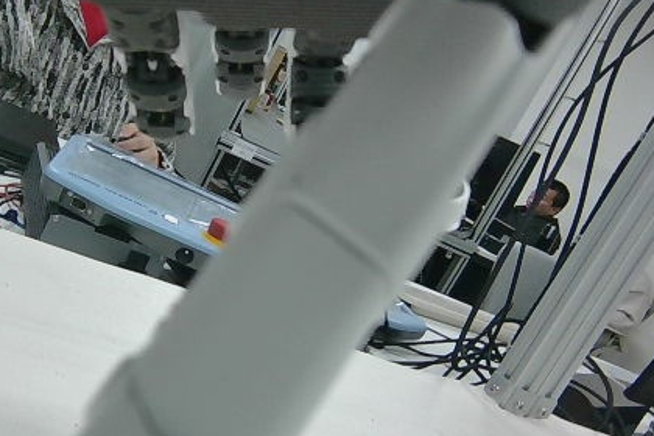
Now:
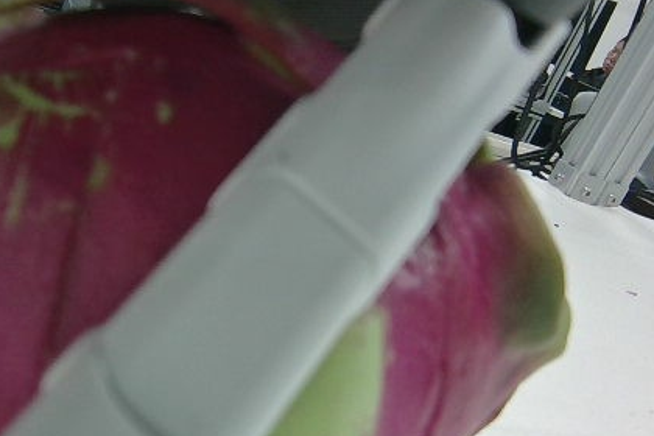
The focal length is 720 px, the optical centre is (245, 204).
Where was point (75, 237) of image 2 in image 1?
out of view
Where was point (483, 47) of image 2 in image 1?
moved
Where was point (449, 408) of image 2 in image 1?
out of view
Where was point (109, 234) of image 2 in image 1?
out of view
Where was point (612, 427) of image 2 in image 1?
out of view
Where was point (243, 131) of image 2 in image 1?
out of view
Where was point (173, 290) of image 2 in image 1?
out of view
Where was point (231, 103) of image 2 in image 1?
out of view
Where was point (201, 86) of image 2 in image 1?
out of view
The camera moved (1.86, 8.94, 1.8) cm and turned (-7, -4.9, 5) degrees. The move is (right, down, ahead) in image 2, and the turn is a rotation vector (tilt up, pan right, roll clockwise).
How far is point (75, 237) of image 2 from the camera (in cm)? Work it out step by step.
Same point in image 1: out of view, so can't triangulate
Estimated depth ~ 7.4 cm
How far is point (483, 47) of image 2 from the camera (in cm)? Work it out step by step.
Same point in image 1: it moved, so can't triangulate
Estimated depth ~ 7.1 cm
